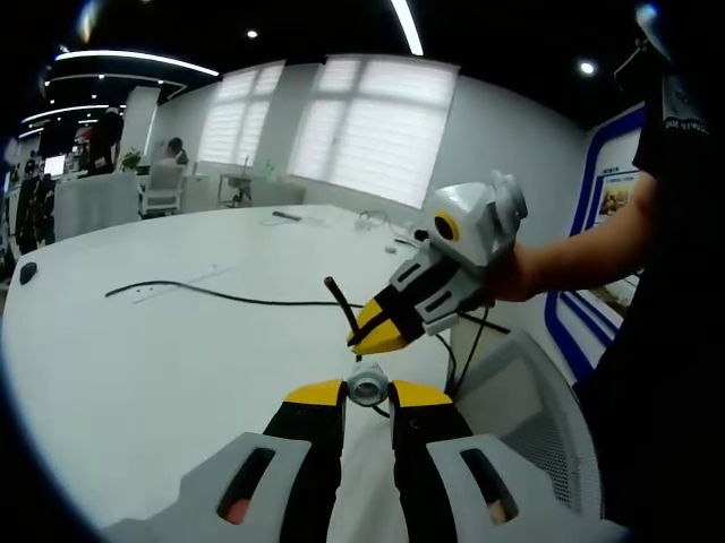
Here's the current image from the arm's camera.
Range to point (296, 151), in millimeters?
about 2758 mm
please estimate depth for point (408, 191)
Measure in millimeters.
about 2419 mm
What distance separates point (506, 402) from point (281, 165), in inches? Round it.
about 133 in
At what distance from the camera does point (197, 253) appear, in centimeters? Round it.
about 58 cm
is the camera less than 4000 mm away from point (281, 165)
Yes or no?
yes
